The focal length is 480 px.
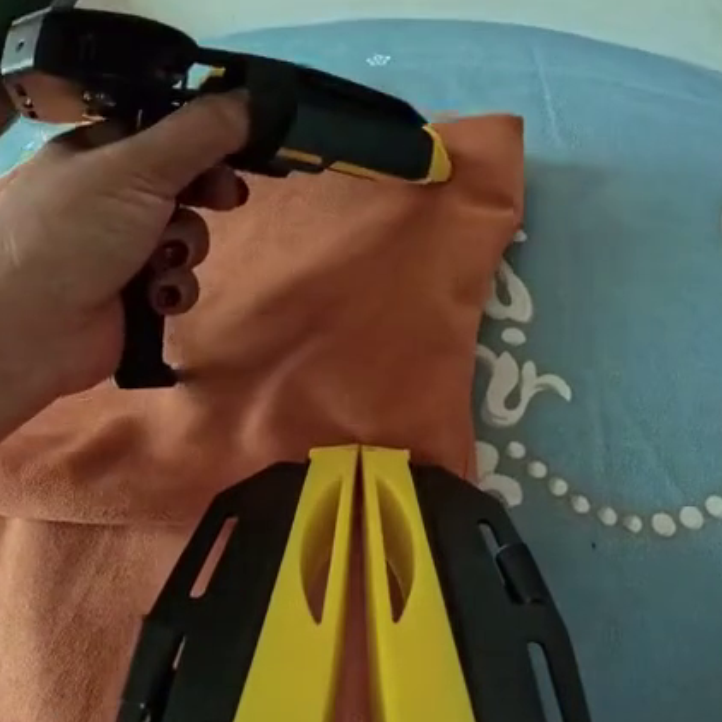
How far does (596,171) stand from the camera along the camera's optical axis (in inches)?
13.87

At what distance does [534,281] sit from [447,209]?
0.230 ft

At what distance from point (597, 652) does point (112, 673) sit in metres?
0.227

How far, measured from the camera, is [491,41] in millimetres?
510

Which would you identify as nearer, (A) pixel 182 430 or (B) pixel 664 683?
(B) pixel 664 683

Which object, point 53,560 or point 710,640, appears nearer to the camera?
point 710,640

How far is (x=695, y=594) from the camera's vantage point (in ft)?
0.577

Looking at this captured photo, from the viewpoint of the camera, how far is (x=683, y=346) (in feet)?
0.838

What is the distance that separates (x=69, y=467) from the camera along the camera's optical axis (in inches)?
9.21

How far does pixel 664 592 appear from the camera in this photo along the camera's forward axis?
7.05 inches

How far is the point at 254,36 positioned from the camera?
0.626 meters

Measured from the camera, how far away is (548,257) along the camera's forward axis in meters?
0.304

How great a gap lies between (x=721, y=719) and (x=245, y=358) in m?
0.304

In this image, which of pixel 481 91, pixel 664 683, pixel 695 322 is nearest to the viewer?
pixel 664 683

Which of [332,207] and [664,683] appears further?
[332,207]

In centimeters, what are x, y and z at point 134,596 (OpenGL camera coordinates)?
(-11.1, -10.9, -19.6)

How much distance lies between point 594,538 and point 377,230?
0.209 meters

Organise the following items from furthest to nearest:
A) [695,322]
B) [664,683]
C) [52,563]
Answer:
[695,322]
[52,563]
[664,683]

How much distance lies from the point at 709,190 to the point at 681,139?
0.261 feet

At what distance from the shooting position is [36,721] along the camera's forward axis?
156 mm

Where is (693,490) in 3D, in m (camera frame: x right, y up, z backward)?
(0.173, -0.058, -0.206)

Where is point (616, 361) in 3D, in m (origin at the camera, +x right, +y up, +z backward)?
(0.146, 0.005, -0.255)

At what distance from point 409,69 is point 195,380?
42.2 cm
